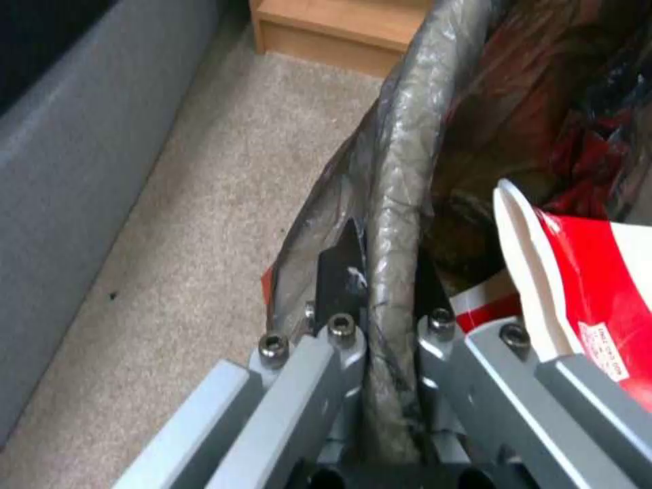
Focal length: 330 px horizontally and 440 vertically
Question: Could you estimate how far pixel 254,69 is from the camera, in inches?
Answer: Pixel 254,69 sits about 25 in away.

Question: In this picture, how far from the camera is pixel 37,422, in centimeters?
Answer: That's 38 cm.

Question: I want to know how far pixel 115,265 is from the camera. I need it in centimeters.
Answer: Estimated at 47 cm.

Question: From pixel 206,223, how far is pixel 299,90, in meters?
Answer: The distance is about 0.26 m.

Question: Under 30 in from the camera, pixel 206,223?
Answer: yes

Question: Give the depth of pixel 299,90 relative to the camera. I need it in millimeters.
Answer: Close to 618 mm.

